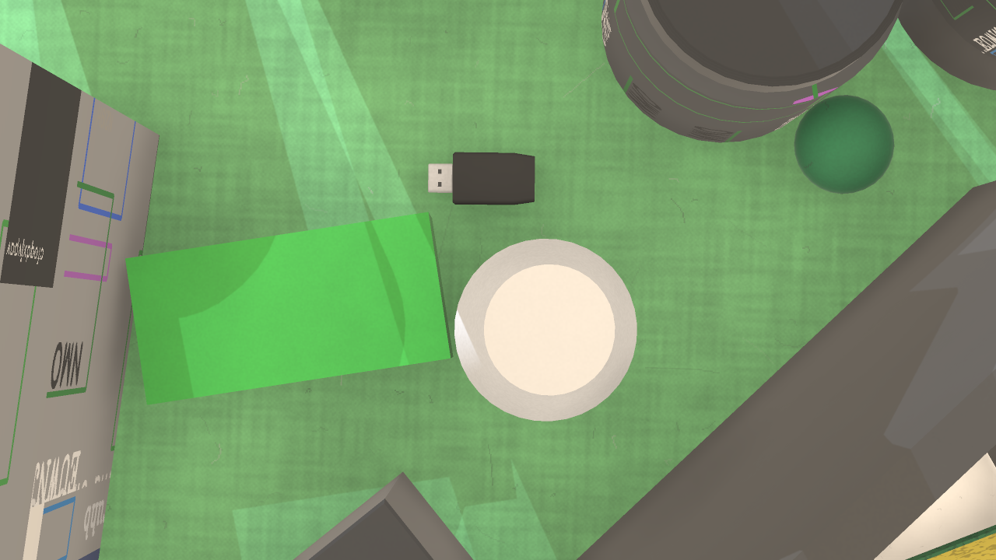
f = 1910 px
Of the ball seen at (843, 144) and the bottle seen at (545, 330), the one in front from the camera's view is the bottle.
The estimated depth of the plug seen at (485, 178) from the camera is 541 mm.
Of the spot at (550, 373) and the block seen at (289, 308), the more remote from the camera is the block seen at (289, 308).
The z-distance from the camera to the spot at (852, 309) is 531 mm.
